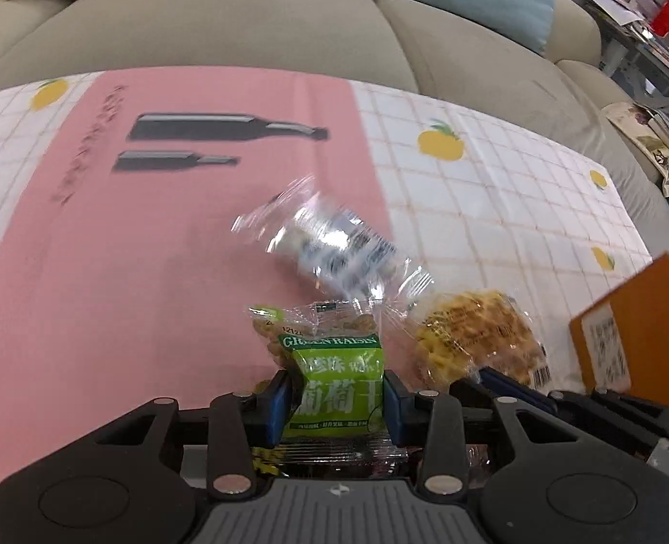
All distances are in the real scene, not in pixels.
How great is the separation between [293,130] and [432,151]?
0.139m

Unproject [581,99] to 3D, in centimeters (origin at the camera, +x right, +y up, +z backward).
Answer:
(59.0, 42.8, -64.6)

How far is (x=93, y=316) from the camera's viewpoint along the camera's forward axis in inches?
6.88

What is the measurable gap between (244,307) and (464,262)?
16.7cm

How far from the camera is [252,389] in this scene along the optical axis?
7.05 inches

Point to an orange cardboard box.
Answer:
(651, 339)

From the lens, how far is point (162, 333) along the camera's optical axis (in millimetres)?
182

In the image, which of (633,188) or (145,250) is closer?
(145,250)

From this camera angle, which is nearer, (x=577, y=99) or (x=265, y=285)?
(x=265, y=285)

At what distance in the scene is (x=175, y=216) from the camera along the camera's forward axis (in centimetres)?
22.4

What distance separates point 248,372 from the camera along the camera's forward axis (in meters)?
0.184

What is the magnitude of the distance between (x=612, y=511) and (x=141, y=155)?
0.319 m

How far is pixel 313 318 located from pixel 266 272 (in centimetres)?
7.5

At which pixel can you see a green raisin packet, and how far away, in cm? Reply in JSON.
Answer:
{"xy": [337, 387], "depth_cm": 12.9}

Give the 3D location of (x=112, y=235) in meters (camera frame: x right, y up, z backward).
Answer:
(-0.145, 0.026, -0.204)

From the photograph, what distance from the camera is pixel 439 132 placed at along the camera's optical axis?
365 millimetres

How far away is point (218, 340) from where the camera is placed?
0.620 ft

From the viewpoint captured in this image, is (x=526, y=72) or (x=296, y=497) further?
(x=526, y=72)

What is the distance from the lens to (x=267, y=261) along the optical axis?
22.3 cm
